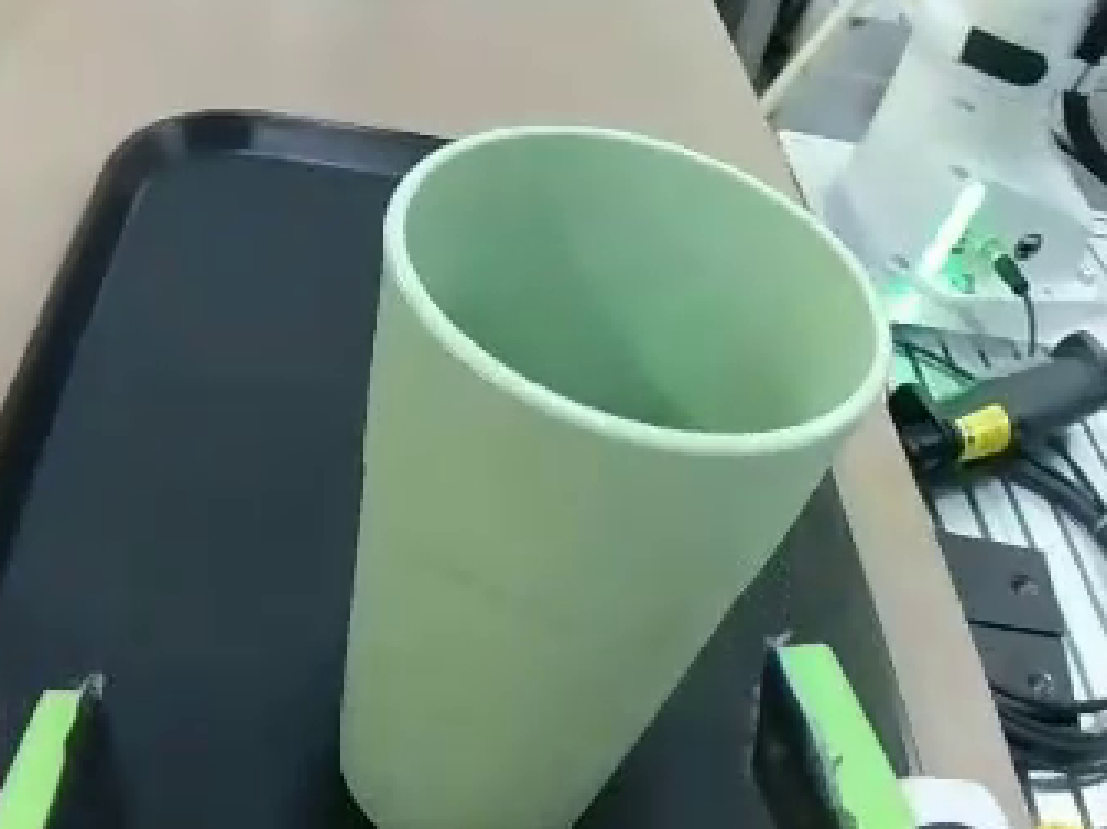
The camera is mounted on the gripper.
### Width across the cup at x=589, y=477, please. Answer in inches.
2.8

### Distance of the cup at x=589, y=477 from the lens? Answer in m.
0.164

